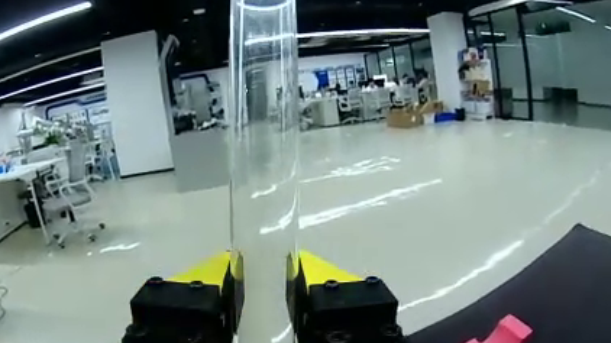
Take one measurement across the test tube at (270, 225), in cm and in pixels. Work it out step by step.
Actual size: about 2.0 cm
Edges: (230, 225), (297, 225)
Size in the image = 297 - 230 = 67 px
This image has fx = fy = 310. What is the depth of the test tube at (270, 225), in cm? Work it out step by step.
Distance = focal length * actual size / size in the image = 310 * 2.0 / 67 = 9.3 cm
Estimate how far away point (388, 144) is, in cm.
469.3
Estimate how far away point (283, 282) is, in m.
0.09
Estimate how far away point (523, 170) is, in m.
2.60
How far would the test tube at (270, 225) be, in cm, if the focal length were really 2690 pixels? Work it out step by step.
Distance = focal length * actual size / size in the image = 2690 * 2.0 / 67 = 80.3 cm
